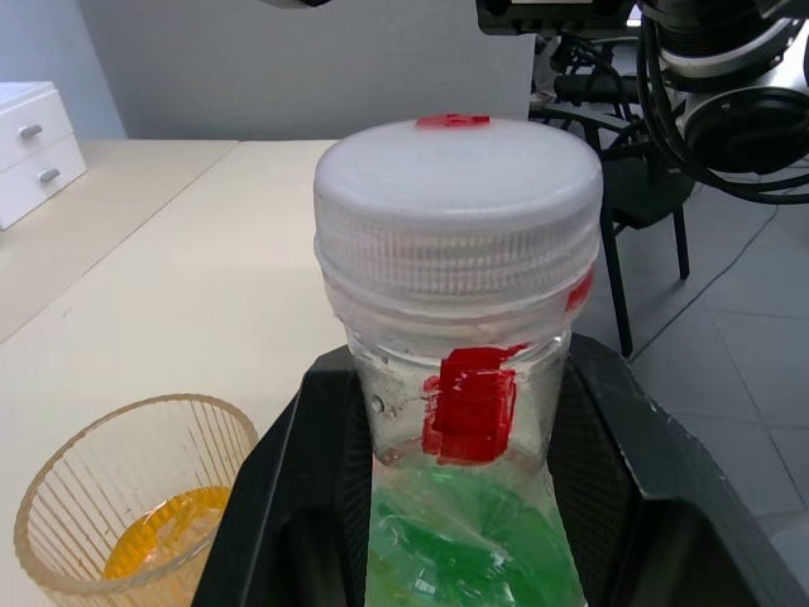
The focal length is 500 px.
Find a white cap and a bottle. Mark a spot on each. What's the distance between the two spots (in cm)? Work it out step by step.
White cap: pixel (448, 215), depth ~ 5.3 cm
Bottle: pixel (456, 239), depth ~ 5.3 cm
Difference in the image plane ~ 0.3 cm
Depth difference = 5.3 - 5.3 = 0.0 cm
Distance = sqrt(difference in the image plane**2 + depth difference**2) = sqrt(0.3**2 + 0.0**2) = 0.3 cm
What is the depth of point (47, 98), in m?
0.547
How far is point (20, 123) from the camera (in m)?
0.508
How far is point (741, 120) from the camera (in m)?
0.263
